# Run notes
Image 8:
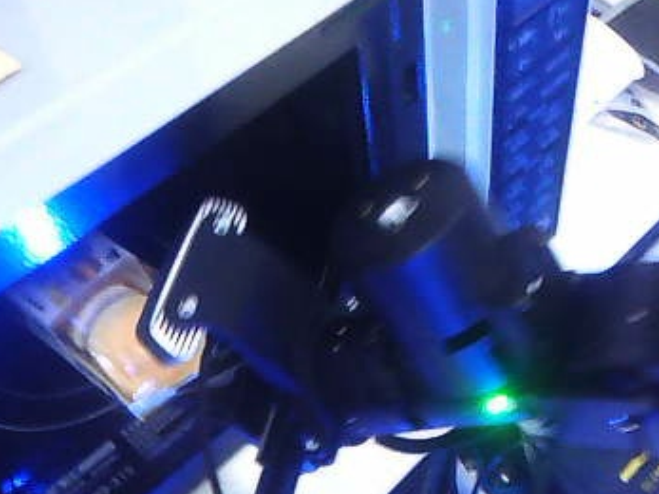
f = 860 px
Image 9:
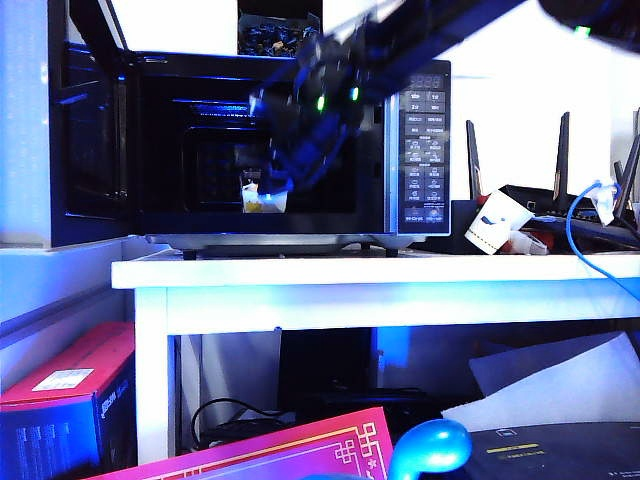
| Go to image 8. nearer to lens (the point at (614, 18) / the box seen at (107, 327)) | The box seen at (107, 327). |
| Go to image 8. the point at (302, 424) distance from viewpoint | 38.8 centimetres. |
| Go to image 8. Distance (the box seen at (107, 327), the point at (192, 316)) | 13.2 centimetres. |
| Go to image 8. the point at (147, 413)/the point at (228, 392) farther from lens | The point at (147, 413). |
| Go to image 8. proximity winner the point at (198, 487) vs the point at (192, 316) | The point at (192, 316). |
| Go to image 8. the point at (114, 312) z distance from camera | 47.1 centimetres. |
